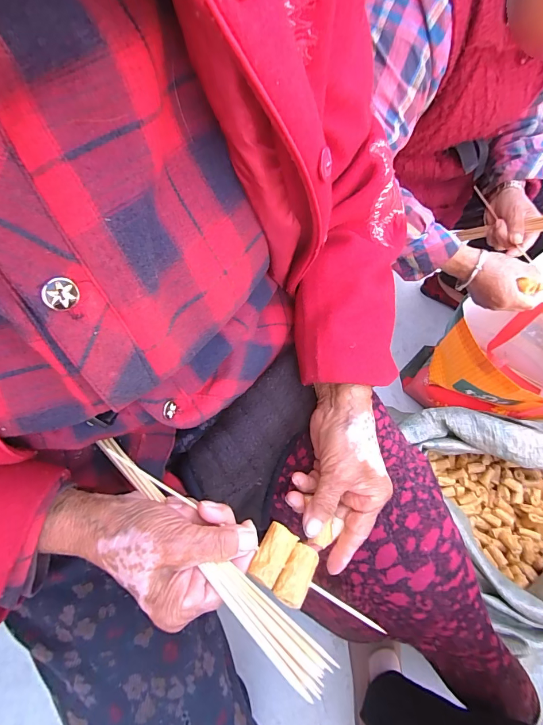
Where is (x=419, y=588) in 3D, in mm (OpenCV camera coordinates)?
(133, 203, 326)

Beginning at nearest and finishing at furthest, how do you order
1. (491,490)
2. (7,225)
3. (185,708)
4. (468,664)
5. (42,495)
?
(7,225)
(42,495)
(185,708)
(468,664)
(491,490)

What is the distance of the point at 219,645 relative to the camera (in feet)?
0.985

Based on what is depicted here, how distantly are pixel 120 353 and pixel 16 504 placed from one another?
0.402 ft

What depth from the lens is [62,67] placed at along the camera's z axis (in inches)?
5.14

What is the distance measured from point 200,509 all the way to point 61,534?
0.088 m

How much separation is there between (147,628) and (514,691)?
0.395 metres

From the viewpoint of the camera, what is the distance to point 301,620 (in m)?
0.672

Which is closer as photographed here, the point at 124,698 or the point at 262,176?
the point at 262,176

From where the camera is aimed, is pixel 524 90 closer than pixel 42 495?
No

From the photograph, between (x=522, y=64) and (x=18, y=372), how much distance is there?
72.7 centimetres

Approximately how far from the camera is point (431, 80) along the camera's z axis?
1.503 ft

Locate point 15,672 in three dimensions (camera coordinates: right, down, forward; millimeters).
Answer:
(-433, 526, 612)

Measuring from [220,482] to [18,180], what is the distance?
10.43 inches

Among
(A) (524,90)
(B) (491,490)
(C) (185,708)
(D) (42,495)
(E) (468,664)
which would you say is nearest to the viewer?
(D) (42,495)

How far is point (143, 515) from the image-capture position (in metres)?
0.233

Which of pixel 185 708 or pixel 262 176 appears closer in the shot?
pixel 262 176

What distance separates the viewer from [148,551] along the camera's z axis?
0.221 metres

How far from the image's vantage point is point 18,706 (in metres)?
0.593

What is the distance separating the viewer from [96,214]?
152 mm

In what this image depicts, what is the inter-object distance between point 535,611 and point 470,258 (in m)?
0.553

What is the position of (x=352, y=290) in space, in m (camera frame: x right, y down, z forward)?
(0.069, -0.062, 0.310)

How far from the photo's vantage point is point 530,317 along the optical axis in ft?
2.429
